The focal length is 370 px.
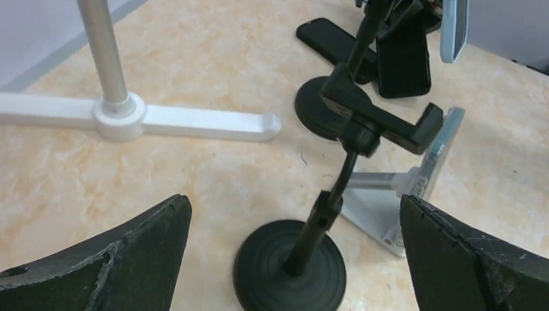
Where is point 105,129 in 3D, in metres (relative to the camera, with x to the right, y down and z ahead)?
(-0.188, -0.029, 0.418)

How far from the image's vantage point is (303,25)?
23.78 inches

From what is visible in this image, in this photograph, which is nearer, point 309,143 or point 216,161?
point 216,161

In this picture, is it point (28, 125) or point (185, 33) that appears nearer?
point (28, 125)

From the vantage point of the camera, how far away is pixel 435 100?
562mm

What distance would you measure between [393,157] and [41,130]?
427 mm

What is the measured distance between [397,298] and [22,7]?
21.64 inches

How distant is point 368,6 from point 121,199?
332mm

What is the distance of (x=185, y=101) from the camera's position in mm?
483

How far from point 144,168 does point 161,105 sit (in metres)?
0.081

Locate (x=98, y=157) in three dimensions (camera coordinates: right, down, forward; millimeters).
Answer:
(-195, 2, 416)

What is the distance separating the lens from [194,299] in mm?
341

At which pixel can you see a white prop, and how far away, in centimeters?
(377, 200), 42.4 centimeters

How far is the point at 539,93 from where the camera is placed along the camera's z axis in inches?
24.33

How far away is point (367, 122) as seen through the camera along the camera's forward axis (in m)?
0.211

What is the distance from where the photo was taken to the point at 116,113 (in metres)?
0.415

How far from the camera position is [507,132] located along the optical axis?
1.784 feet

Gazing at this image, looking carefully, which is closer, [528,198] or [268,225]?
[268,225]
